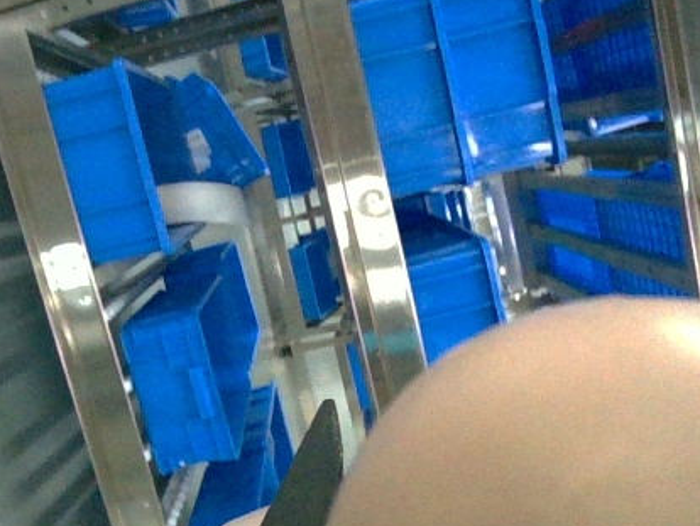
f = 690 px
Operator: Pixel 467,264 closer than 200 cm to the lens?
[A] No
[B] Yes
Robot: [B] Yes
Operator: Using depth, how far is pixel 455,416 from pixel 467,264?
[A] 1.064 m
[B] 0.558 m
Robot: [A] 1.064 m
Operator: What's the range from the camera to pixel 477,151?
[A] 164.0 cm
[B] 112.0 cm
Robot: [B] 112.0 cm
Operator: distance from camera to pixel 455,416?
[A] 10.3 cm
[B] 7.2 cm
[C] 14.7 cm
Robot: [B] 7.2 cm
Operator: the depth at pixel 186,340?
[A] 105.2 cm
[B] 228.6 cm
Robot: [A] 105.2 cm
